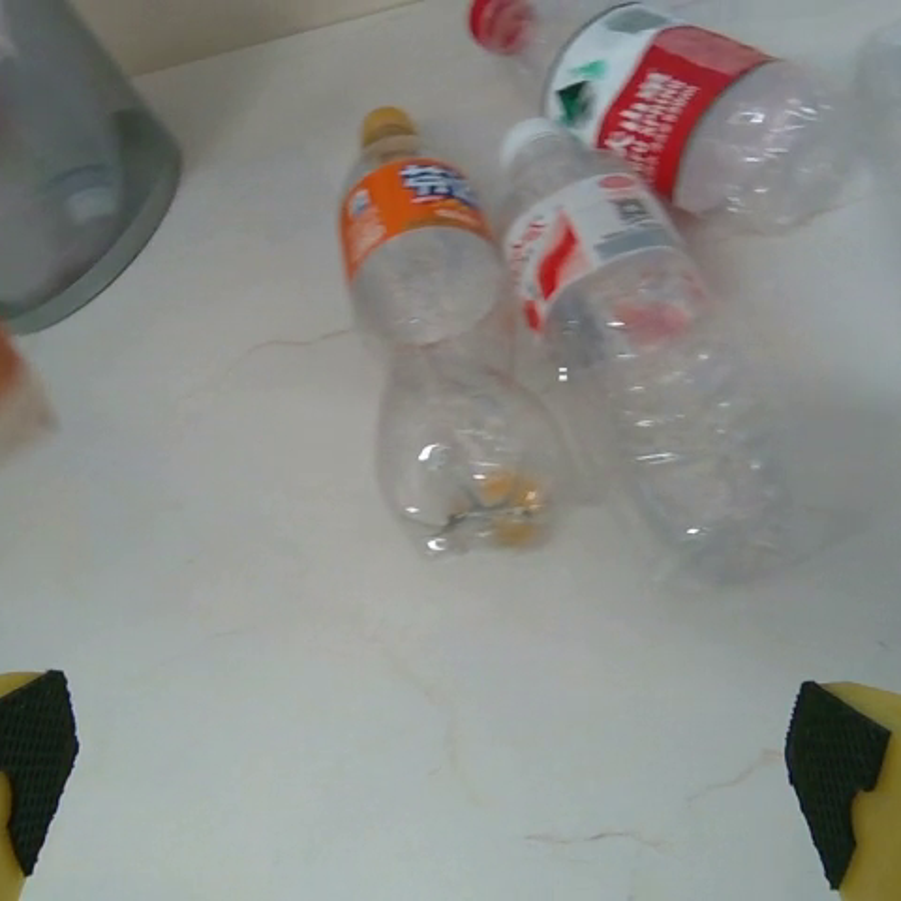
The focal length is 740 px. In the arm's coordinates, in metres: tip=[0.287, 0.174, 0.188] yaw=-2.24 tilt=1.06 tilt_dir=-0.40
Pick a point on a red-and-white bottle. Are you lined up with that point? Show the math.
Red-and-white bottle: at (727, 126)
Where the gripper would land if lowered straight down: (660, 817)
Gap right in the image ≈ 0.069 m
Gap up in the image ≈ 0.235 m
Image right, in the arm's axes = (cos(yaw), sin(yaw)) = (cos(-2.24), sin(-2.24)) = (-0.620, -0.784)
Image up, in the arm's axes = (-sin(yaw), cos(yaw)) = (0.784, -0.620)
Move = gap right · image right + gap up · image up = 0.069 · (-0.620, -0.784) + 0.235 · (0.784, -0.620) = (0.141, -0.200) m
New position = tip + move = (0.287, 0.174) + (0.141, -0.200) = (0.428, -0.026) m
Length of the move = √(0.141² + (-0.200)²) = 0.245 m
Lined up (within 0.02 m)? 0.245 ≥ 0.02, so no
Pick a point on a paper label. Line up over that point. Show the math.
Paper label: at (417, 192)
Where the gripper would land if lowered straight down: (660, 817)
Gap right in the image ≈ -0.056 m
Gap up in the image ≈ 0.239 m
Image right, in the arm's axes = (cos(yaw), sin(yaw)) = (cos(-2.24), sin(-2.24)) = (-0.620, -0.784)
Image up, in the arm's axes = (-sin(yaw), cos(yaw)) = (0.784, -0.620)
Move = gap right · image right + gap up · image up = -0.056 · (-0.620, -0.784) + 0.239 · (0.784, -0.620) = (0.222, -0.104) m
New position = tip + move = (0.287, 0.174) + (0.222, -0.104) = (0.509, 0.070) m
Length of the move = √(0.222² + (-0.104)²) = 0.245 m
Lined up before the move (within 0.02 m)? 0.245 ≥ 0.02, so no
